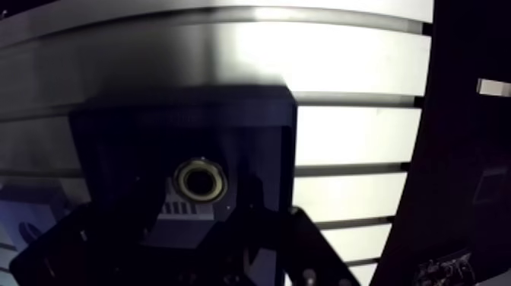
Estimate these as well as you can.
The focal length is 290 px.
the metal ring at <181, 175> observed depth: 6.7 in.
